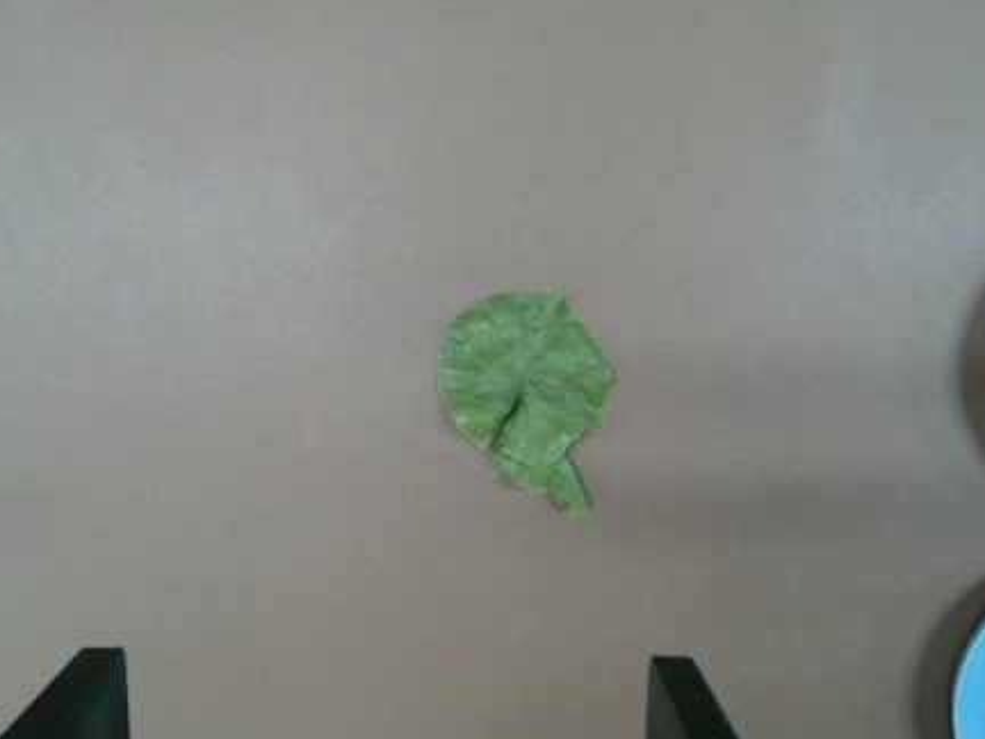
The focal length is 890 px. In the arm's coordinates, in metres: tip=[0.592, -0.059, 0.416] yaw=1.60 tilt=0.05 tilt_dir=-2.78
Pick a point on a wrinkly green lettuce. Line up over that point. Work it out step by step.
Wrinkly green lettuce: at (525, 379)
Where the gripper would land: (441, 434)
Error right in the picture ≈ 0.055 m
Error up in the picture ≈ 0.035 m
Picture right, in the arm's axes = (cos(yaw), sin(yaw)) = (cos(1.60), sin(1.60)) = (-0.029, 1.000)
Picture up, in the arm's axes = (-sin(yaw), cos(yaw)) = (-1.000, -0.029)
Move = error right * picture right + error up * picture up = 0.055 * (-0.029, 1.000) + 0.035 * (-1.000, -0.029) = (-0.037, 0.054) m
New position = tip + move = (0.592, -0.059) + (-0.037, 0.054) = (0.555, -0.005) m
Length of the move = sqrt((-0.037)^2 + 0.054^2) = 0.065 m
Lined up before moving (within 0.02 m)? 0.065 >= 0.02, so no
